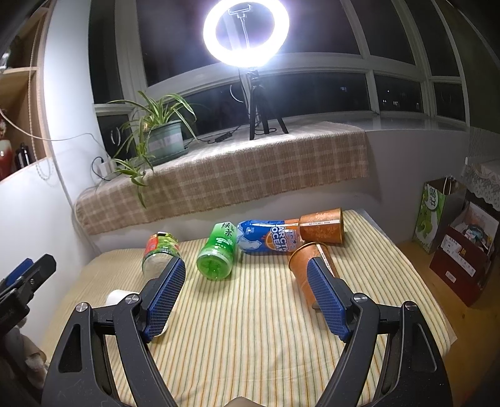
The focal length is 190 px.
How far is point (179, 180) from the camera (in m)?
0.428
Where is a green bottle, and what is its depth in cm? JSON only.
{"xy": [214, 262], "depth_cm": 30.9}
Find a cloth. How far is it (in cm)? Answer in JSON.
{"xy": [245, 335], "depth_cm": 22.0}
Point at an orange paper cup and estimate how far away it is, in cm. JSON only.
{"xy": [297, 263], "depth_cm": 25.8}
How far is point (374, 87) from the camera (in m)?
0.884
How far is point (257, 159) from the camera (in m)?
0.409
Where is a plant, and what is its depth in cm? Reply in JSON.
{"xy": [160, 112], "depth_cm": 48.2}
